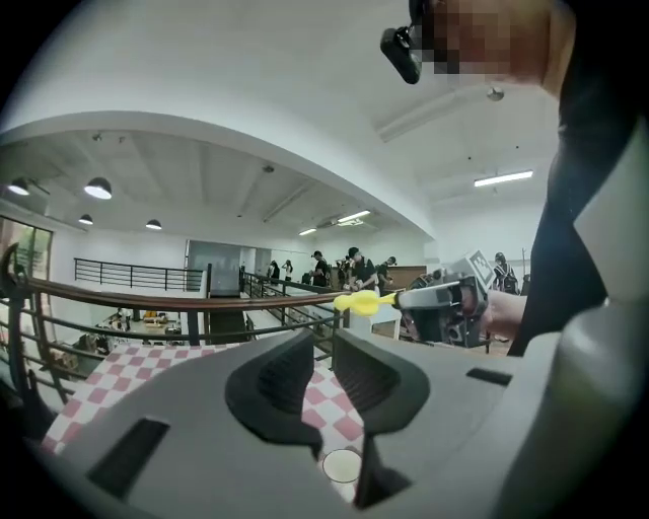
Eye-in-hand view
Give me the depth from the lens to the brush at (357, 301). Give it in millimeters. 175 millimeters from the camera.
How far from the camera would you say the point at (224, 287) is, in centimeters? Around 510 centimeters.
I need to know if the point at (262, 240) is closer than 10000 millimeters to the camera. Yes.
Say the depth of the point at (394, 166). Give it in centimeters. Around 237 centimeters.
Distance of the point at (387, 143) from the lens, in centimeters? Estimated at 218 centimeters.
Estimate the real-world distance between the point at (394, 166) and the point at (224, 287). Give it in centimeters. ~629 centimeters
